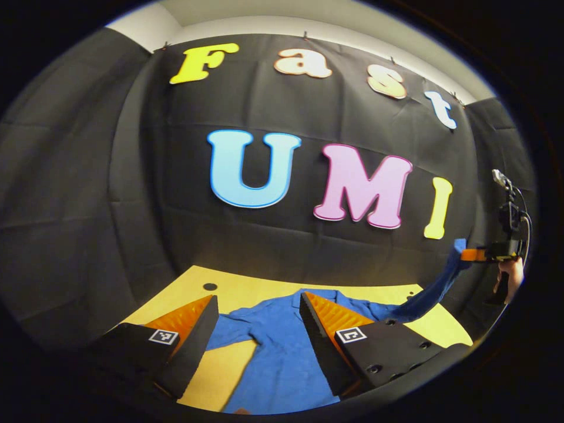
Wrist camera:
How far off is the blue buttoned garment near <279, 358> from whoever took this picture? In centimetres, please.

30.3

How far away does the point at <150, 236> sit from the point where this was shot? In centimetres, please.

71.0

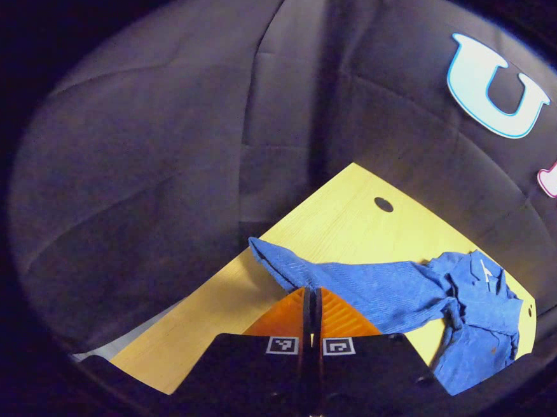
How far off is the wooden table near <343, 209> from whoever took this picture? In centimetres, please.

41.8

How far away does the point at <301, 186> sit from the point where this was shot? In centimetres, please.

80.8

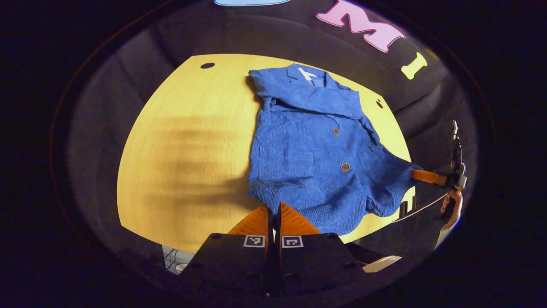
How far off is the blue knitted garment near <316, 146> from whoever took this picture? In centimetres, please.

31.9

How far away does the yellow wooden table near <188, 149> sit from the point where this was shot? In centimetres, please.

25.7

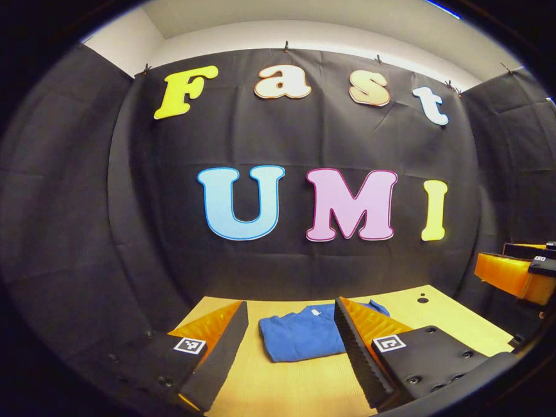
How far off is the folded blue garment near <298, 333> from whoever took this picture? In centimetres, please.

53.3

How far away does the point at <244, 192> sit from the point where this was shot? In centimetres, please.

76.1

